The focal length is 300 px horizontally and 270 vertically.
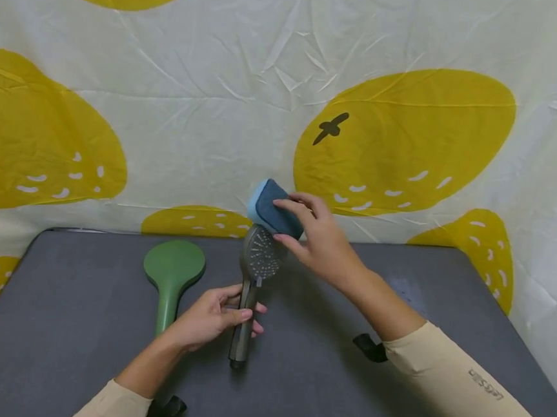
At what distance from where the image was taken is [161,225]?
0.65 m

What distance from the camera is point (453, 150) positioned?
0.55 meters

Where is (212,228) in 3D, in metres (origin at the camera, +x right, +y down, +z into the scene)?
(-0.149, 0.051, 0.669)

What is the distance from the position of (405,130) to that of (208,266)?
65.9 centimetres

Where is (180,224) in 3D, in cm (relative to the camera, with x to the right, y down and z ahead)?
(-21.8, 4.0, 64.9)

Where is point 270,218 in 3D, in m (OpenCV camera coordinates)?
(-0.012, 0.015, 0.434)

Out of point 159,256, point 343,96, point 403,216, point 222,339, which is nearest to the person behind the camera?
point 343,96

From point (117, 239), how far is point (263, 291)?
368mm

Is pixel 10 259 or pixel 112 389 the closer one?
pixel 112 389

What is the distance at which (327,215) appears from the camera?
0.44 metres

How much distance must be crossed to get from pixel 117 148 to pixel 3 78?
0.18 metres

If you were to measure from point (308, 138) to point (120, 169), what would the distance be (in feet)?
1.09

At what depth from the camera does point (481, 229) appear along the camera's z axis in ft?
2.36

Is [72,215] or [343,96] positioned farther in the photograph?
[72,215]

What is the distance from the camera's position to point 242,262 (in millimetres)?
451

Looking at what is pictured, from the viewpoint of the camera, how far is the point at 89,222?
2.110ft

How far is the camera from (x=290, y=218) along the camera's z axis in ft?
1.51

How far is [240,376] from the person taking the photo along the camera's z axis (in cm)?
50.1

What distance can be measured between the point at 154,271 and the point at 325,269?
0.35 metres

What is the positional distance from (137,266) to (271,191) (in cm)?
37.4

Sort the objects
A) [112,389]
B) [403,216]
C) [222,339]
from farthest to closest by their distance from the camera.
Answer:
[403,216]
[222,339]
[112,389]

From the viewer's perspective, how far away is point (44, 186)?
0.53 m

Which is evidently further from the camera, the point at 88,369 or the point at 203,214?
the point at 203,214
